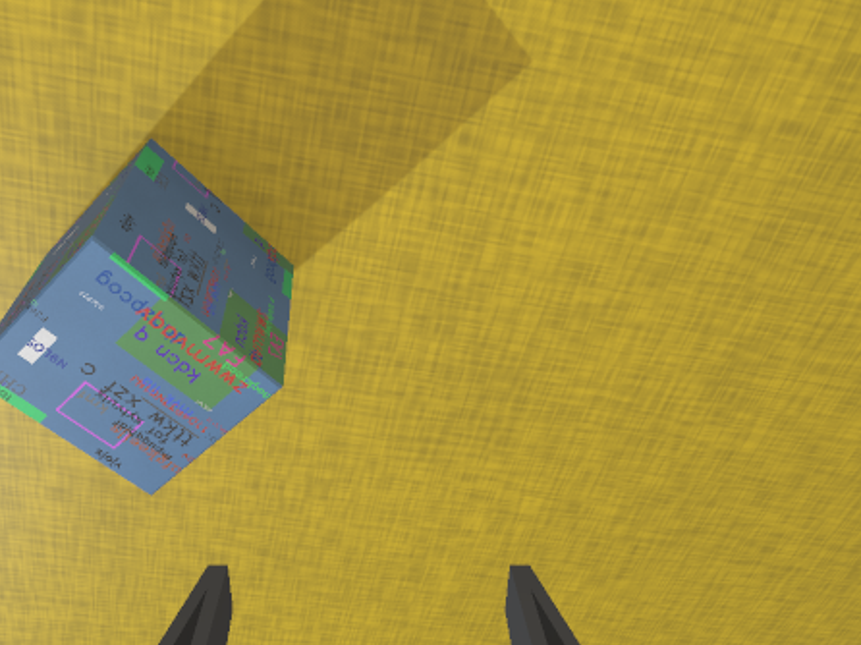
Relative to the gripper, the box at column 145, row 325 is on the left.
The lateral move that lines the hand up with the surface at column 657, row 6 is 3.6 in to the right.
The displacement from the fingertips to the surface at column 278, row 155 in the end-effector frame is 1.2 in to the left, 2.1 in up and 6.1 in forward.
In this image, the surface at column 825, row 605 sits on the gripper's right.
In the gripper's forward direction, the gap from the tips to the box measures 3.0 in.
